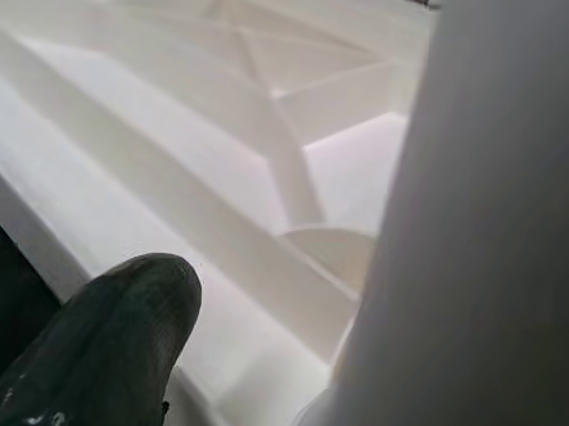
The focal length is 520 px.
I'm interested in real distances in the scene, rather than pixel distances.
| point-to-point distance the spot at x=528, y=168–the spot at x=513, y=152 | 0.5cm. |
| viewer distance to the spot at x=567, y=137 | 9.7cm. |
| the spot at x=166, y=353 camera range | 8.1cm. |
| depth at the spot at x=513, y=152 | 9.0cm. |
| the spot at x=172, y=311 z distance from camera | 8.8cm. |
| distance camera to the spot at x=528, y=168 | 9.1cm. |
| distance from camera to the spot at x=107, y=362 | 6.3cm. |
